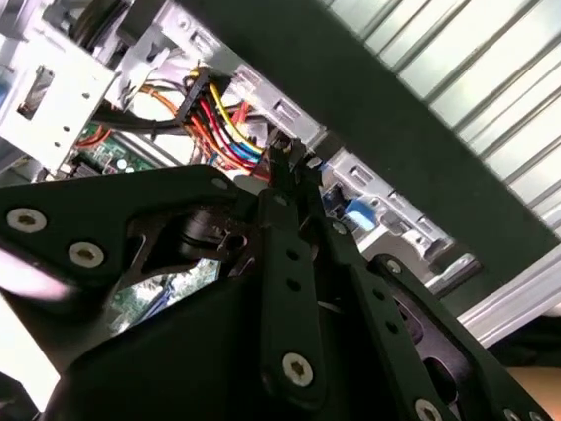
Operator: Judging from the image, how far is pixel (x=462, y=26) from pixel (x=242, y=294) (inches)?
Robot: Roughly 12.6 in.
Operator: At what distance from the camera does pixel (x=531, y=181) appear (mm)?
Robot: Roughly 383 mm from the viewpoint.
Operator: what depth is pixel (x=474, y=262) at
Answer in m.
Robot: Pixel (x=474, y=262) sits about 0.216 m away.
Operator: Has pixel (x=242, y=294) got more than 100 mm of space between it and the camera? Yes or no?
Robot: no
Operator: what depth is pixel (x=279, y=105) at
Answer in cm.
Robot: I'd say 17.2 cm.
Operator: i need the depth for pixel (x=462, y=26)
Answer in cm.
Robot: About 31.3 cm.
